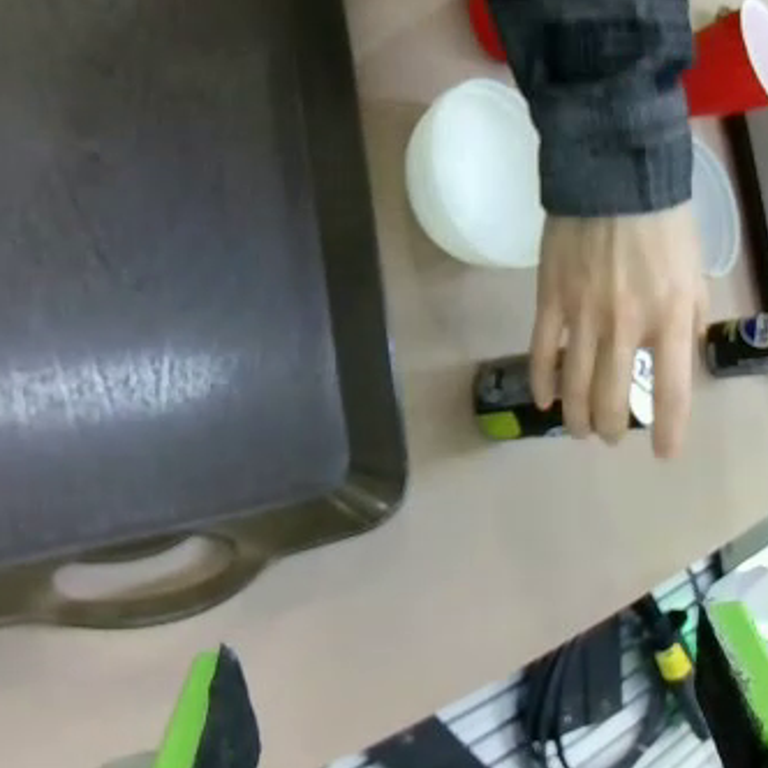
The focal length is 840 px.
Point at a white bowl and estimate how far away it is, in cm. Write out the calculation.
Location: (475, 142)
Edges: (467, 82), (478, 265)
Size in pixels = √((478 − 467)² + (265 − 82)²) = 183 px
Physical size ≈ 10.9 cm
Depth = focal length × physical size ÷ size in pixels = 840 × 10.9 ÷ 183 = 50.0 cm
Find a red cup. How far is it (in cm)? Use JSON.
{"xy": [743, 68], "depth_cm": 59.4}
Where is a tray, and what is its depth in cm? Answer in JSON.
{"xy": [86, 311], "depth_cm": 35.1}
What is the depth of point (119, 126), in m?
0.37
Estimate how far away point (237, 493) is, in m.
0.39
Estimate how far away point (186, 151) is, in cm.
39.3
